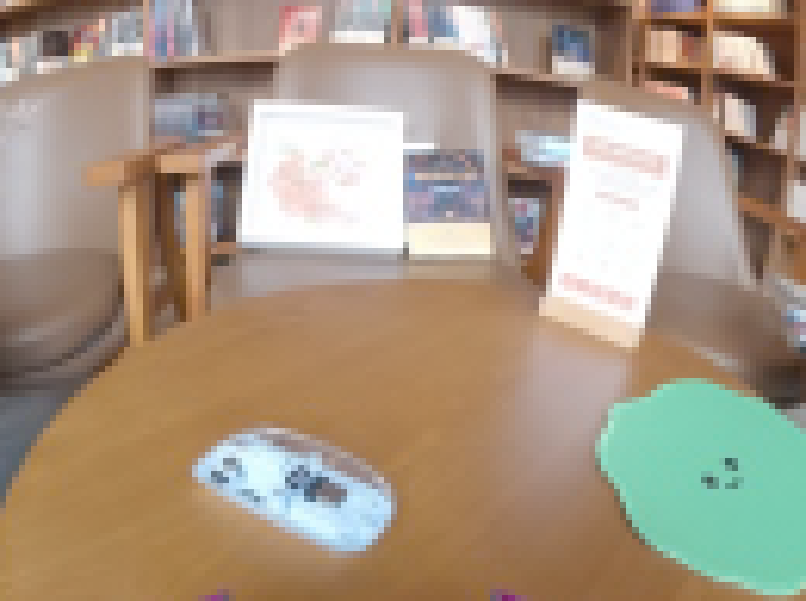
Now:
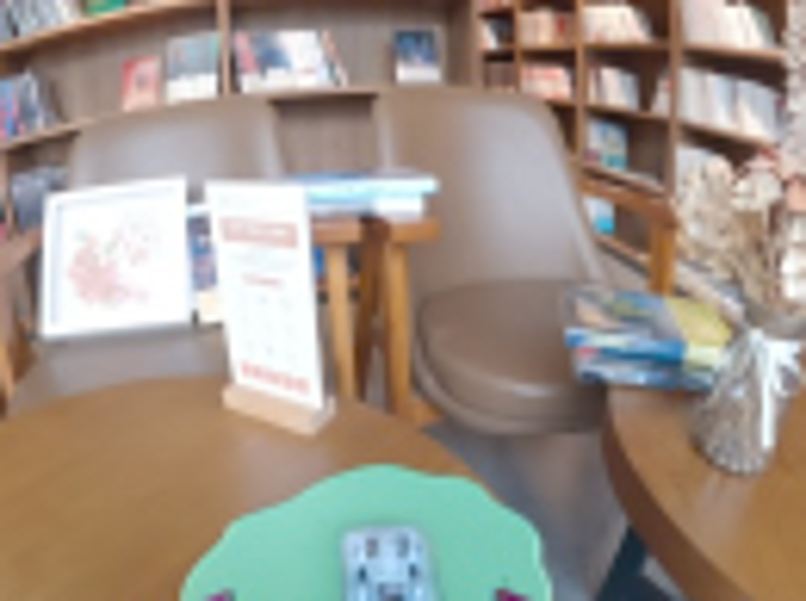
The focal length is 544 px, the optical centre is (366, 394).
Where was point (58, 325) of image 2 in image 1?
[256, 231]
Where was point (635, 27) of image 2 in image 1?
[760, 62]
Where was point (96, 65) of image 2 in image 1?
[253, 4]
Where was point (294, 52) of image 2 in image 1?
[462, 26]
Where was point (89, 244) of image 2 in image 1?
[295, 158]
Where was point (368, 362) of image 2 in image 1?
hidden
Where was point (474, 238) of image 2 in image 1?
hidden
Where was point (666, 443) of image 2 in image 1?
out of view
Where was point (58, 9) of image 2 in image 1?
out of view
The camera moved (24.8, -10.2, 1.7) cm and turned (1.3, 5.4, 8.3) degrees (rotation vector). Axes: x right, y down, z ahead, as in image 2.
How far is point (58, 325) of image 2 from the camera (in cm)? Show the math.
Same point in image 1: (256, 231)
Lens distortion: too large to triangulate
Depth ≈ 88.5 cm
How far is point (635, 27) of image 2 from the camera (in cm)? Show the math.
Same point in image 1: (760, 62)
Lens distortion: too large to triangulate
Depth ≈ 188.6 cm
